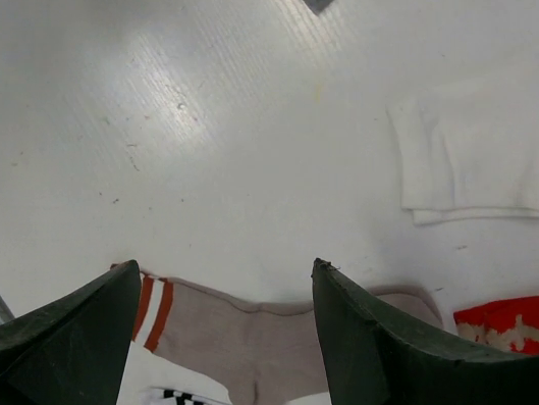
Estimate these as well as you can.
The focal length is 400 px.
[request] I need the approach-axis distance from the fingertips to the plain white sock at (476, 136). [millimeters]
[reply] Roughly 131 millimeters
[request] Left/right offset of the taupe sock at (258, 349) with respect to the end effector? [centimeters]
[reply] 2.2 centimeters right
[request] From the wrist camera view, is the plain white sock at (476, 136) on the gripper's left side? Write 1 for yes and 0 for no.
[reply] 0
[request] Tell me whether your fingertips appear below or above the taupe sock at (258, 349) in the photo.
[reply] Above
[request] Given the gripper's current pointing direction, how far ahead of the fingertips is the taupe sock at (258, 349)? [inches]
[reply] Roughly 2.1 inches
